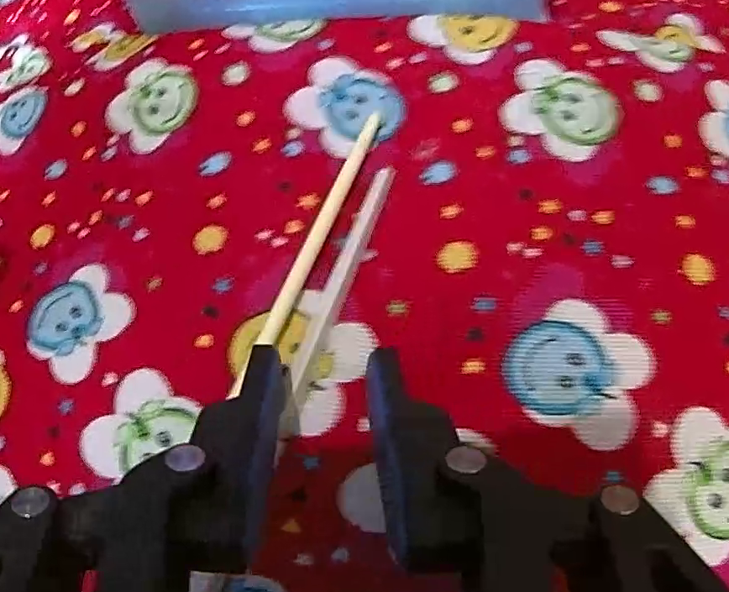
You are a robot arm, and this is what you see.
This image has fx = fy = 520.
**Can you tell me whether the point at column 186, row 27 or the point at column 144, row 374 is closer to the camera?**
The point at column 144, row 374.

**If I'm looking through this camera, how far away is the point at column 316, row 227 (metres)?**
0.144 metres.

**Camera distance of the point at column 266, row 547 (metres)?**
0.112 metres.

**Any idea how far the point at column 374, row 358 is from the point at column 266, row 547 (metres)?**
0.053 metres.

